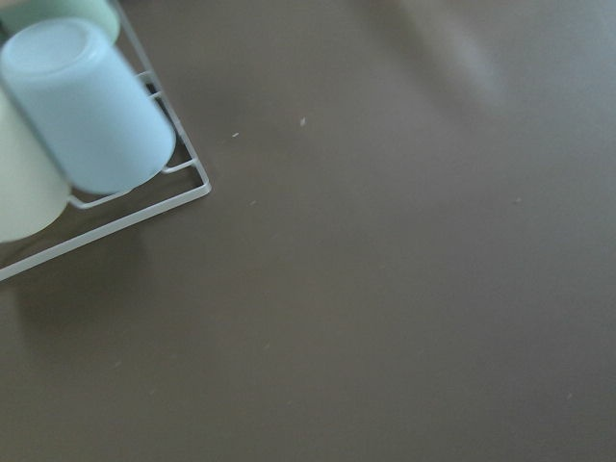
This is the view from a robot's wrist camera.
**Question:** Between the surface at (74, 102) and the surface at (60, 410), which is nearer the lens?
**Answer:** The surface at (74, 102).

**Question:** Could you estimate how far the surface at (38, 305) is from the camera, in m?
**Answer:** About 0.340 m.

**Question:** depth from camera for the surface at (139, 230)
Give it in m.
**Answer:** About 0.364 m.

**Question:** Depth to the surface at (362, 192), please. Give it in m.
**Answer:** About 0.383 m.

**Question:** distance from camera to the surface at (193, 303), in m?
**Answer:** About 0.345 m.

**Question:** Find the depth of the surface at (459, 345). Give it in m.
**Answer:** About 0.342 m.

**Question:** Tell me the distance between the surface at (60, 410) and the surface at (38, 305). Give it in m.
**Answer:** About 0.080 m.

